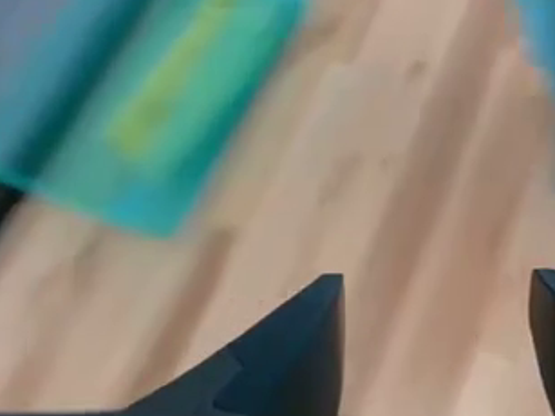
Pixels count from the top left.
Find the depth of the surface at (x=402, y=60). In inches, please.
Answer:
16.3 inches
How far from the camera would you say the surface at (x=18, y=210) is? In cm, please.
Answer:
52.6 centimetres
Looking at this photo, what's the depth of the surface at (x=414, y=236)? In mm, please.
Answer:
349 millimetres
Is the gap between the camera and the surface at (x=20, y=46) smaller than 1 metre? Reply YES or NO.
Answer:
NO
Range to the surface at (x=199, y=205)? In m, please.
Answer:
0.439 metres
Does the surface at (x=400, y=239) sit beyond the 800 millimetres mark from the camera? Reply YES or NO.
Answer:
NO
